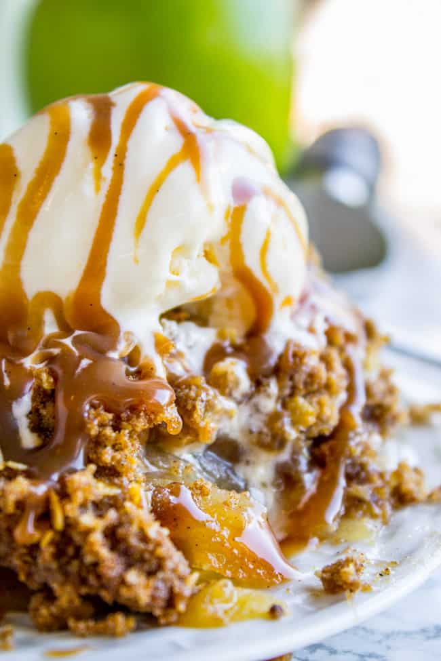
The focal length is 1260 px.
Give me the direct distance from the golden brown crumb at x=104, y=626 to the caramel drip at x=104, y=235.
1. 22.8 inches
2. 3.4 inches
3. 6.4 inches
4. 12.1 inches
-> 2
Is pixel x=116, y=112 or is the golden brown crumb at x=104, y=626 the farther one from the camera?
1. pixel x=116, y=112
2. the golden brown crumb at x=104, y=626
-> 1
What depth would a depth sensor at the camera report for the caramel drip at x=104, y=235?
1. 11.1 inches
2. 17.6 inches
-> 1
